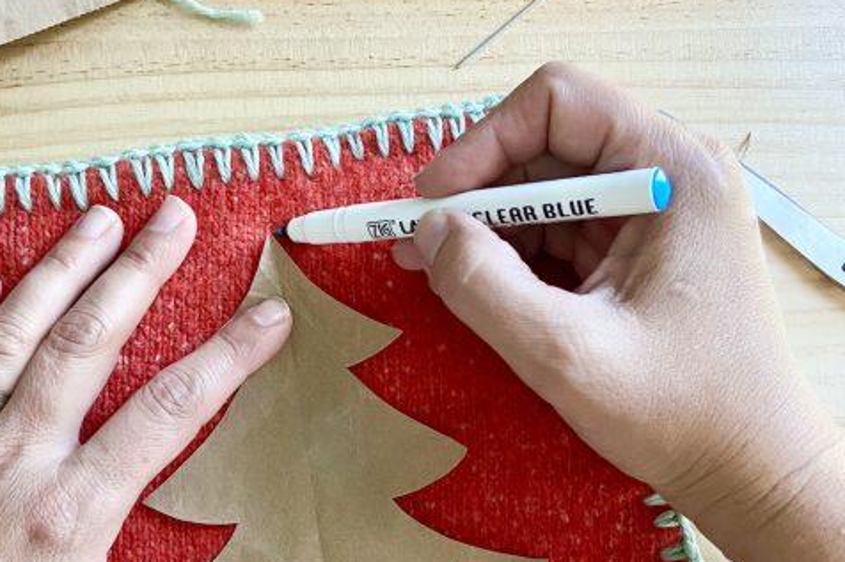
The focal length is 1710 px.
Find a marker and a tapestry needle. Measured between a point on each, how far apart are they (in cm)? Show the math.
Marker: at (494, 206), depth ~ 50.9 cm
Tapestry needle: at (517, 16), depth ~ 58.1 cm
Difference in the image plane ~ 7.2 cm
Depth difference = 58.1 - 50.9 = 7.2 cm
Total distance = sqrt(difference in the image plane**2 + depth difference**2) = sqrt(7.2**2 + 7.2**2) = 10.2 cm
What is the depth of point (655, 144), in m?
0.515
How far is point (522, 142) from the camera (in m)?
0.530
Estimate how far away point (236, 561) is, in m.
0.536
